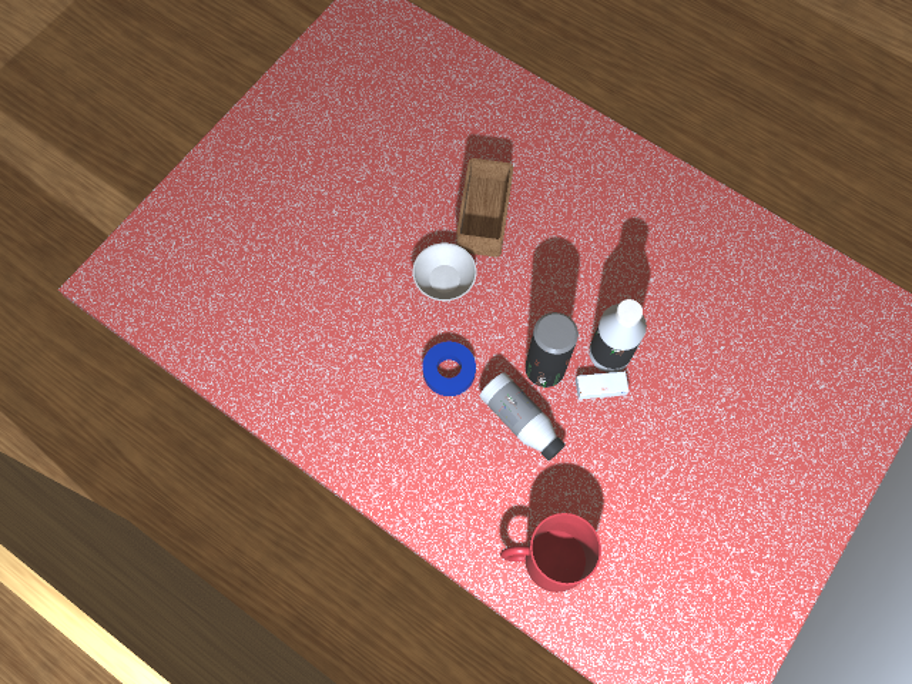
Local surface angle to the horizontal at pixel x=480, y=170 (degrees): 89°
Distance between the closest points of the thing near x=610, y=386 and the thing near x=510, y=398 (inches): 2.1 inches
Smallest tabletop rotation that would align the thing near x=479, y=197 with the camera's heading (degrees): 7°
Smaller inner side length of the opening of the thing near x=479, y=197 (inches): 2.2 inches
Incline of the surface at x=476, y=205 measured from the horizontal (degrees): 0°
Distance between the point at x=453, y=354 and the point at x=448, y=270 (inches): 5.1 inches
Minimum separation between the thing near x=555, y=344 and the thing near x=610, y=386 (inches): 0.6 inches
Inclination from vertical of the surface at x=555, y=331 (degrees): 90°
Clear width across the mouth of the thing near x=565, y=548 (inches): 2.9 inches
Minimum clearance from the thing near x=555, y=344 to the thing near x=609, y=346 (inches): 1.4 inches
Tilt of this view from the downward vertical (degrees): 21°
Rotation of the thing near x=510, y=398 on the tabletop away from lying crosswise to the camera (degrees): 48°
